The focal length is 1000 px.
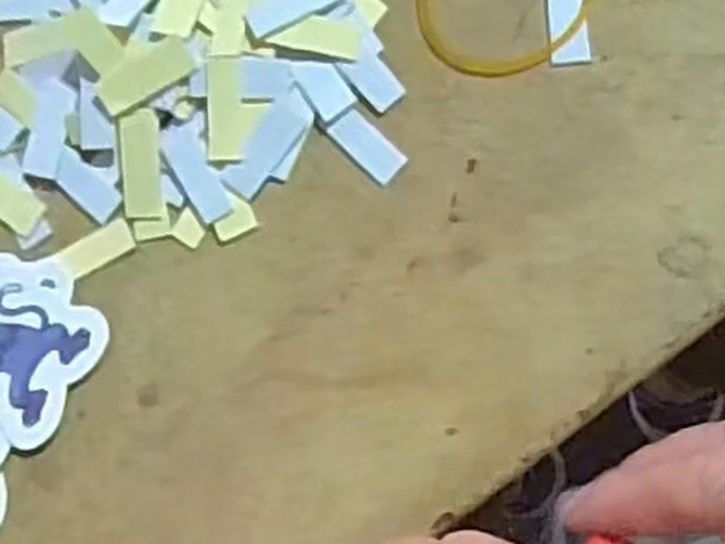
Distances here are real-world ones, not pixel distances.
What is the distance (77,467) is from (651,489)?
163 millimetres

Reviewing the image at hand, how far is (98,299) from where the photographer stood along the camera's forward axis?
11.81 inches

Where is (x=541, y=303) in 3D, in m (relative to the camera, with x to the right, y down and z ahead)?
(0.048, 0.009, 0.266)

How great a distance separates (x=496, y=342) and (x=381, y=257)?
4.0cm

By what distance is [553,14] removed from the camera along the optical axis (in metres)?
0.28

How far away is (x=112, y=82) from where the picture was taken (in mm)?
295

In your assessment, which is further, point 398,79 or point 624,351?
point 398,79

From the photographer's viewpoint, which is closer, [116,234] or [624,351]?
[624,351]

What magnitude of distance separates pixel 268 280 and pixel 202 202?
2.9 cm

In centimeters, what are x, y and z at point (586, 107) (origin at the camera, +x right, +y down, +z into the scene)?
(6.1, -4.5, 27.1)

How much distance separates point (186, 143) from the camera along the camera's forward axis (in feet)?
0.97

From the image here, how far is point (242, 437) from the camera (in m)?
0.28

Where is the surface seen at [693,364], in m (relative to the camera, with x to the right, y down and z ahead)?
(0.145, 0.040, 0.424)

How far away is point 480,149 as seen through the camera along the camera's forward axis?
277 millimetres

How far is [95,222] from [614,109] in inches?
5.98

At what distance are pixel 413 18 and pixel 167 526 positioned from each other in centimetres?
15.9

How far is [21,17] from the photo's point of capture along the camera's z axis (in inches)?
12.66

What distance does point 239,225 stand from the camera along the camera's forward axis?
29.2 cm

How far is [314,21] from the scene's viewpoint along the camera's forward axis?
0.29 metres

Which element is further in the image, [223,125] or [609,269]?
[223,125]
